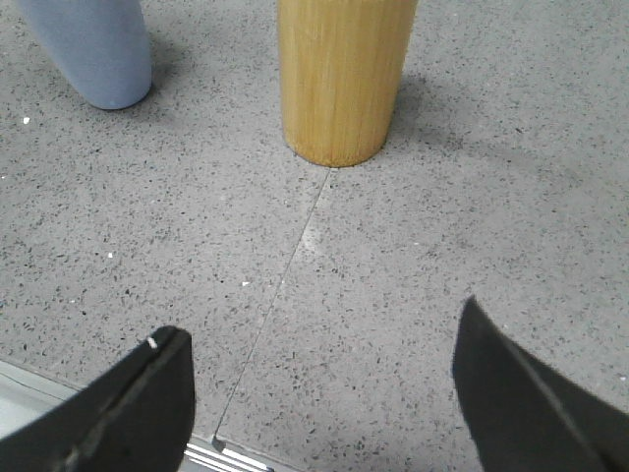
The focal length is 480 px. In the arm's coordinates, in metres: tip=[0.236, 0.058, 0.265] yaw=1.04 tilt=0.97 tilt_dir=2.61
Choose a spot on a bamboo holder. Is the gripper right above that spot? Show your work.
Bamboo holder: pixel (341, 46)
Spot straight below the gripper: (324, 467)
Offset right in the picture ≈ 0.014 m
Offset up in the picture ≈ 0.190 m
Picture right, in the arm's axes = (cos(yaw), sin(yaw)) = (cos(1.04), sin(1.04)) = (0.506, 0.862)
Picture up, in the arm's axes = (-sin(yaw), cos(yaw)) = (-0.862, 0.506)
Move = offset right × picture right + offset up × picture up = 0.014 × (0.506, 0.862) + 0.190 × (-0.862, 0.506) = (-0.157, 0.108) m
Goal = tip + move = (0.236, 0.058) + (-0.157, 0.108) = (0.079, 0.166) m
Length of the move = √((-0.157)² + 0.108²) = 0.191 m
Lined up (within 0.02 m)? 0.191 ≥ 0.02, so no
